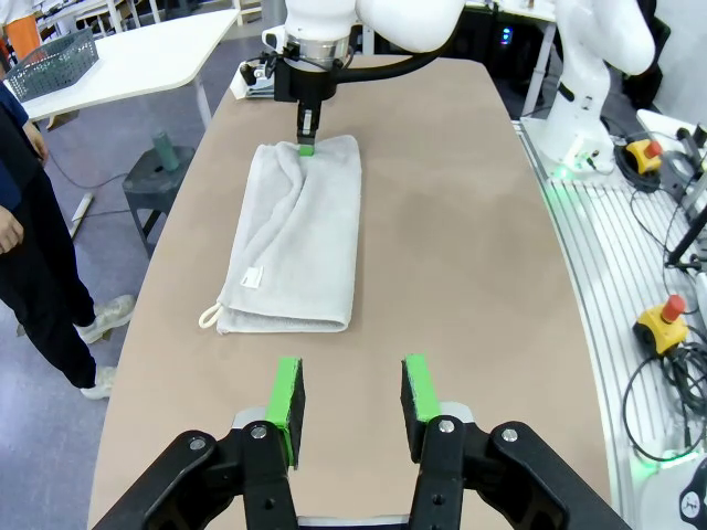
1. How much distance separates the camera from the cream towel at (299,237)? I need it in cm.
Its depth is about 55.2 centimetres.
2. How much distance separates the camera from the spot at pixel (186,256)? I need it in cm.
Its depth is about 53.9 centimetres.
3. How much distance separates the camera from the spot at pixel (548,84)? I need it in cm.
Its depth is about 233.1 centimetres.
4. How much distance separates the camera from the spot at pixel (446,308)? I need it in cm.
Its depth is about 48.4 centimetres.
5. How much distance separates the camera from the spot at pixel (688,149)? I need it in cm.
Its depth is about 79.7 centimetres.
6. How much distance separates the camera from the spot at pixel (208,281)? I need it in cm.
Its depth is about 51.5 centimetres.
